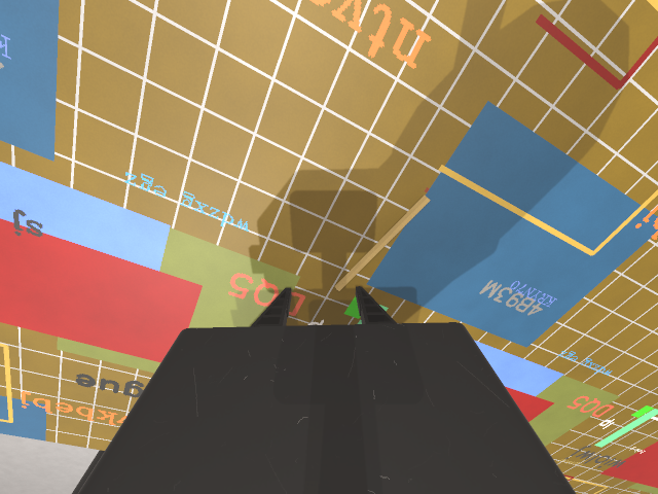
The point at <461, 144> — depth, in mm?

131mm

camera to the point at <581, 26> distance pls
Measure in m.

0.111m

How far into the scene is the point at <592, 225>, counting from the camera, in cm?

15.6cm

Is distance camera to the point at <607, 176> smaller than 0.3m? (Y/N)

Y

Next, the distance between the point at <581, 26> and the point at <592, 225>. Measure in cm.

10.6cm

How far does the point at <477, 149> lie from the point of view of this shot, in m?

0.133m

